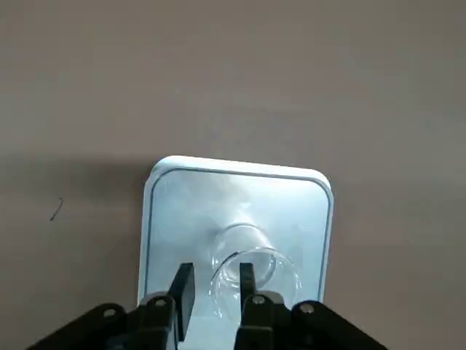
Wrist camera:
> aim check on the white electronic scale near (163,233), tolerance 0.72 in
No
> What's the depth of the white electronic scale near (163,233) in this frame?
Approx. 8.1 in
